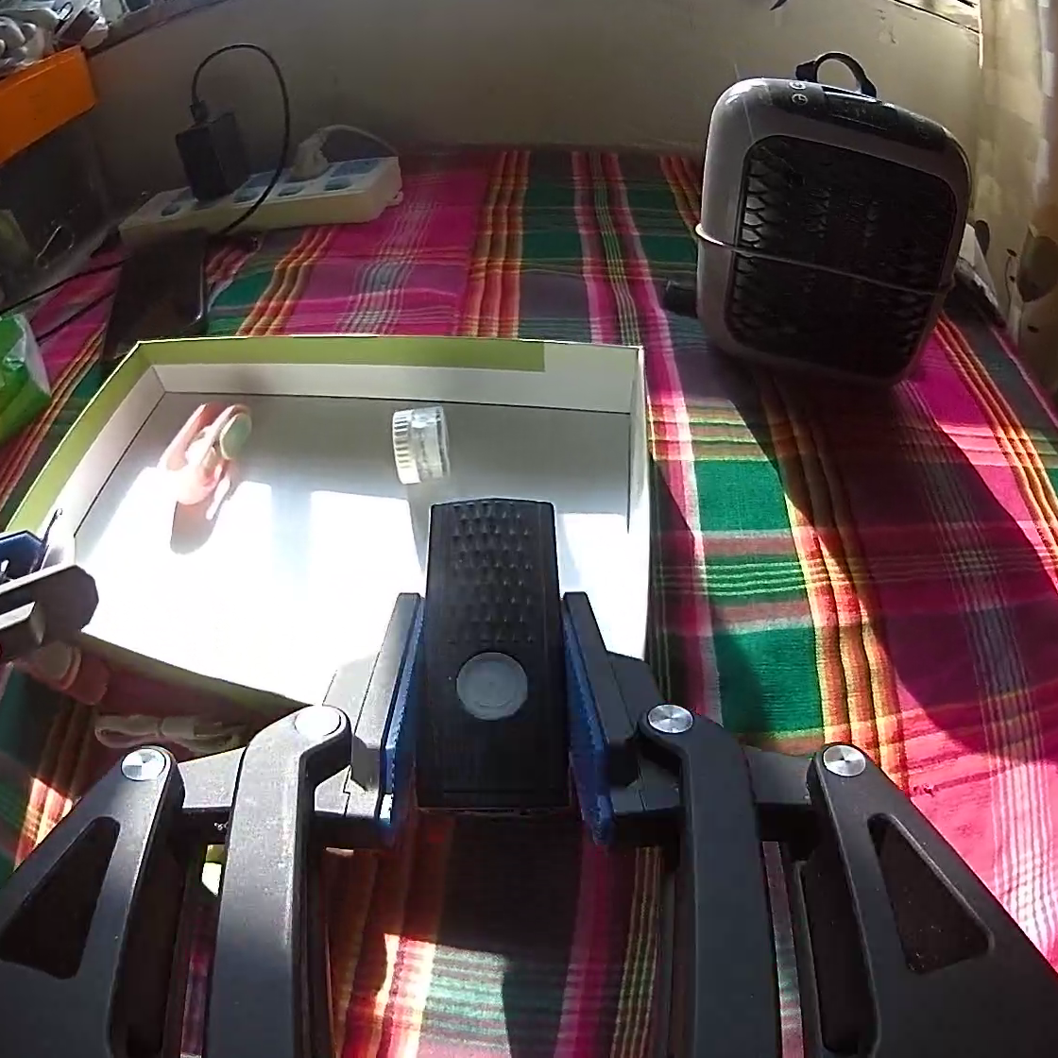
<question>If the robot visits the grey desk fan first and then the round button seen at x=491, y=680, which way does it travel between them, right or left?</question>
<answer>left</answer>
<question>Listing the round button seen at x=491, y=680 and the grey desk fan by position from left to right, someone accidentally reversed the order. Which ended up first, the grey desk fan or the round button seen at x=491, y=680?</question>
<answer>the grey desk fan</answer>
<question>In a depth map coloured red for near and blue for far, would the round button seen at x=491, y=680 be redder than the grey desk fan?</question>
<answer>yes</answer>
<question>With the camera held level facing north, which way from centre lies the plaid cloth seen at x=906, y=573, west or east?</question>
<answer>east</answer>
